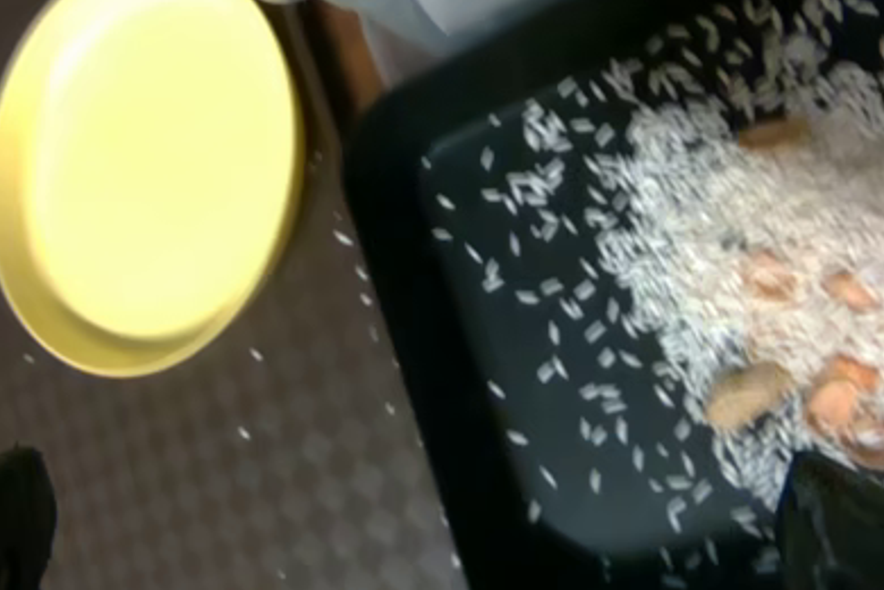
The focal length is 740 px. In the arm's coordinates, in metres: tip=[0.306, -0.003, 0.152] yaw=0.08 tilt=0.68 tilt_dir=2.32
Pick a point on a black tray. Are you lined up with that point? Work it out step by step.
Black tray: pixel (565, 575)
Where the gripper would land if it went straight down: (631, 393)
Error right in the picture ≈ -0.023 m
Error up in the picture ≈ -0.060 m
Picture right, in the arm's axes = (cos(yaw), sin(yaw)) = (cos(0.08), sin(0.08)) = (0.997, 0.080)
Picture up, in the arm's axes = (-sin(yaw), cos(yaw)) = (-0.080, 0.997)
Move = error right · picture right + error up · picture up = -0.023 · (0.997, 0.080) + (-0.060) · (-0.080, 0.997) = (-0.018, -0.062) m
Goal = tip + move = (0.306, -0.003) + (-0.018, -0.062) = (0.288, -0.065) m
Length of the move = √((-0.018)² + (-0.062)²) = 0.065 m
Lined up (within 0.02 m)? 0.065 ≥ 0.02, so no
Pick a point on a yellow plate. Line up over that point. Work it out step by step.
Yellow plate: pixel (143, 148)
Where the gripper would land if it went straight down: (631, 393)
Error right in the picture ≈ -0.211 m
Error up in the picture ≈ 0.098 m
Picture right, in the arm's axes = (cos(yaw), sin(yaw)) = (cos(0.08), sin(0.08)) = (0.997, 0.080)
Picture up, in the arm's axes = (-sin(yaw), cos(yaw)) = (-0.080, 0.997)
Move = error right · picture right + error up · picture up = -0.211 · (0.997, 0.080) + 0.098 · (-0.080, 0.997) = (-0.218, 0.081) m
Goal = tip + move = (0.306, -0.003) + (-0.218, 0.081) = (0.088, 0.078) m
Length of the move = √((-0.218)² + 0.081²) = 0.233 m
Lined up already (within 0.02 m)? 0.233 ≥ 0.02, so no
